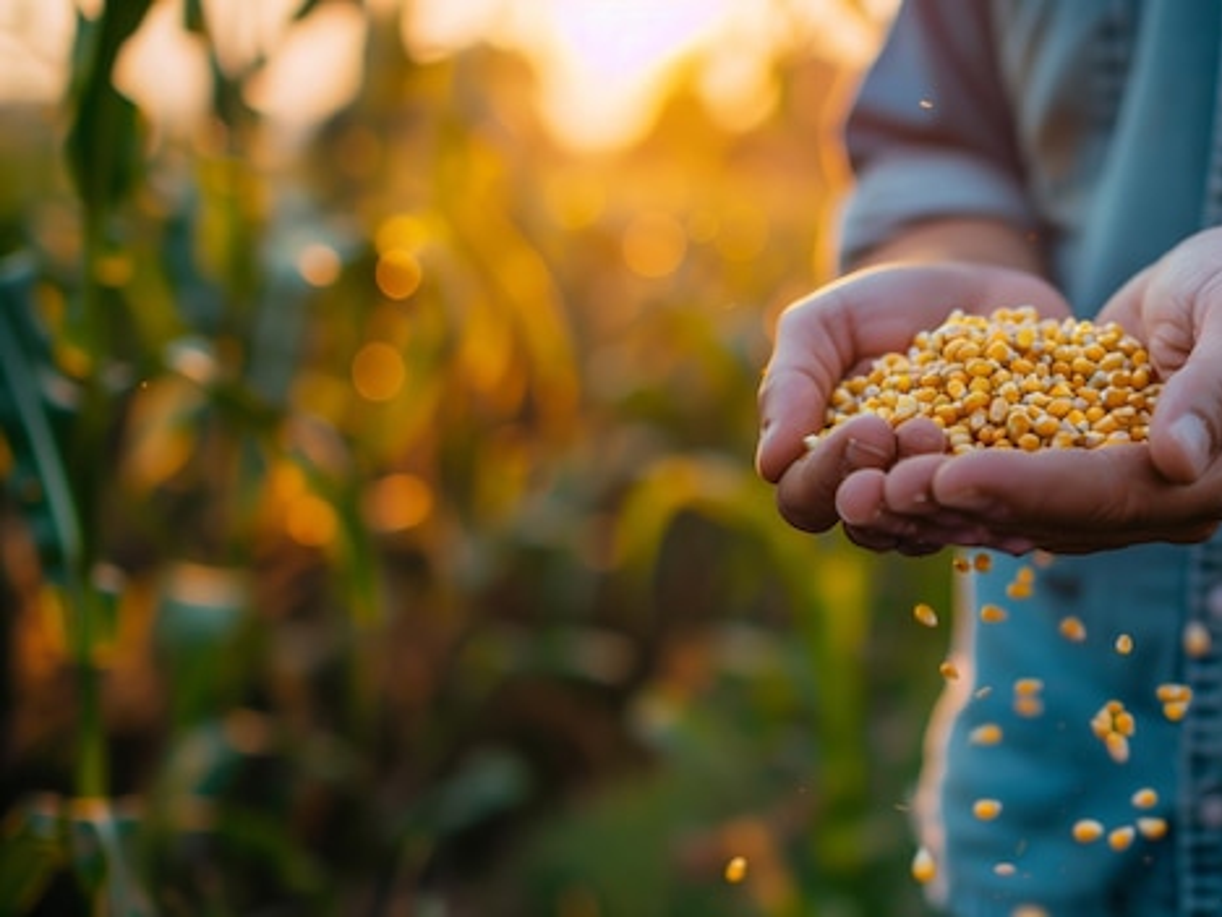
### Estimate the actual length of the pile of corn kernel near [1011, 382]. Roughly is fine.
Around 12 cm.

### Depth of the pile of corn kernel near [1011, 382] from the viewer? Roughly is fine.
Around 83 cm.

